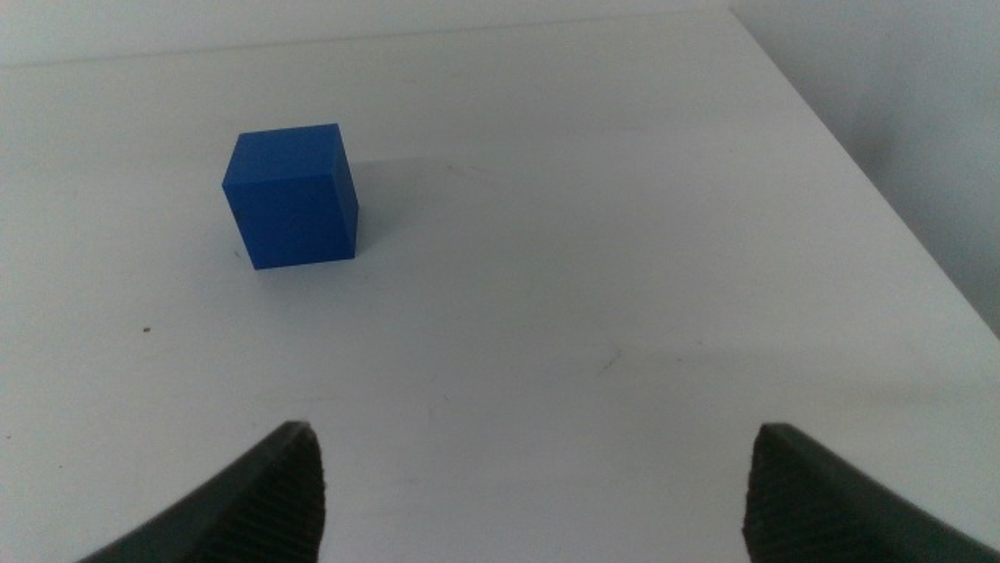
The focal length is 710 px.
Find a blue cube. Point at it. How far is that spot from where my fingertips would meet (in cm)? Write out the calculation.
Where the fingertips would meet: at (539, 468), depth ≈ 11.9 cm
Blue cube: at (292, 199), depth ≈ 34.0 cm
Ahead = object depth - fingertip depth = 34.0 - 11.9 = 22.1 cm
Right of the fingertips ≈ -10.6 cm
Down from the fingertips ≈ -7.0 cm
Straight-line distance = √(ahead² + right² + down²) = √(22.1² + (-10.6)² + (-7.0)²) = 25.5 cm
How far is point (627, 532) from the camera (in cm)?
24.4
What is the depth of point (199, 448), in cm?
28.2
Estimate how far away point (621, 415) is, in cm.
28.2
